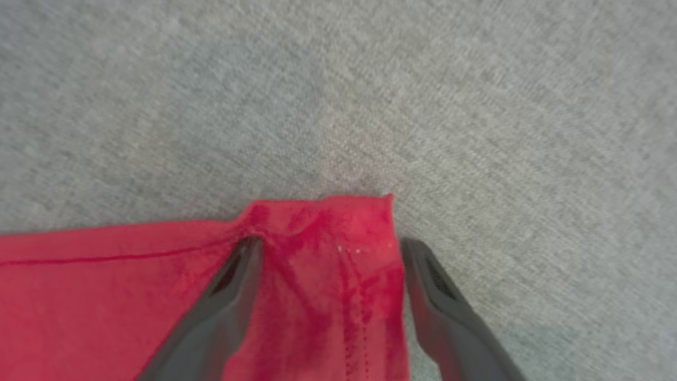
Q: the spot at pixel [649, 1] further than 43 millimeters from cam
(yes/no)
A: Yes.
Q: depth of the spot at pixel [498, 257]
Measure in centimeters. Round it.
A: Approx. 10 centimeters.
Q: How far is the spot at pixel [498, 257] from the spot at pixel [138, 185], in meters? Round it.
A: Approx. 0.10 meters.
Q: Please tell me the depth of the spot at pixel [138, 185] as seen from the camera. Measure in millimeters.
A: Approx. 84 millimeters.
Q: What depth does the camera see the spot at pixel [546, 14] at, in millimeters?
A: Approx. 93 millimeters.
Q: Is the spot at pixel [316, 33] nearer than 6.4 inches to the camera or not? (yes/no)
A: Yes.
